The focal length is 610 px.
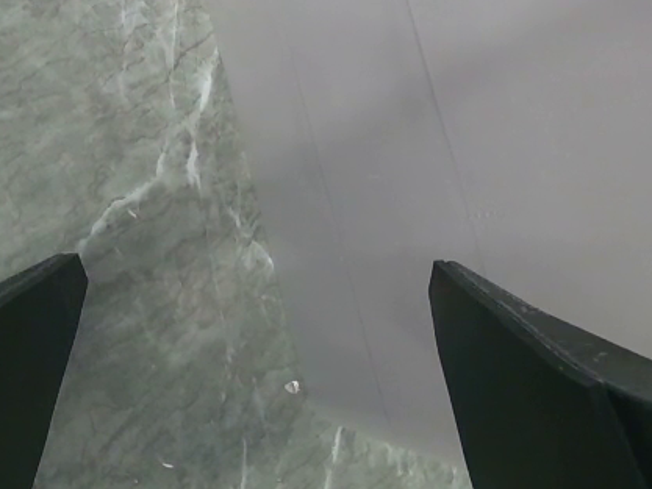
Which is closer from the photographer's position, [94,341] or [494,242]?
[494,242]

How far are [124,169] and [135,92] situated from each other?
39mm

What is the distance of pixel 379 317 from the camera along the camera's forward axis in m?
0.21

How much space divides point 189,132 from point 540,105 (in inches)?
8.04

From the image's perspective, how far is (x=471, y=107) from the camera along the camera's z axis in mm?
146

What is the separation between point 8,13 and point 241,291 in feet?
0.56

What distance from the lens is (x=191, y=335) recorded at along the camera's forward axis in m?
0.29

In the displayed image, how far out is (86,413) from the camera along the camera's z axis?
0.870ft

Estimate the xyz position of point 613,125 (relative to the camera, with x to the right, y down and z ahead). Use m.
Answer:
(0.054, -0.023, 0.117)

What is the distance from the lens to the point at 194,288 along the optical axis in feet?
0.96

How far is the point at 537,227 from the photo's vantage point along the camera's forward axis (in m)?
0.14

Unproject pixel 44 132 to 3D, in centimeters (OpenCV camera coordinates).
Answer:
(-12.9, -5.1, 26.8)

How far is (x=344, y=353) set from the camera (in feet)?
0.82

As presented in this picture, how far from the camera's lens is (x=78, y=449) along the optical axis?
0.26 m

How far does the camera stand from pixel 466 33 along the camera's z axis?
0.14 meters

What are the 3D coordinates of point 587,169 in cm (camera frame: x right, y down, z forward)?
(5.1, -1.5, 12.4)

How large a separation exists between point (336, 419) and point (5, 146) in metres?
0.20

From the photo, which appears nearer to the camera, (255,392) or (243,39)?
(243,39)

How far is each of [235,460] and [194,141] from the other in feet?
0.51

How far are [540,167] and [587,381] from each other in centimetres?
6.4

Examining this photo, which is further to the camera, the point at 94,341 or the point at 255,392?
the point at 255,392

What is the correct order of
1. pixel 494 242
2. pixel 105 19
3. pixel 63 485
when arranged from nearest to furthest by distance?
pixel 494 242 < pixel 63 485 < pixel 105 19

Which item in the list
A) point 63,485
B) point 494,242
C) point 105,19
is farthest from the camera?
point 105,19
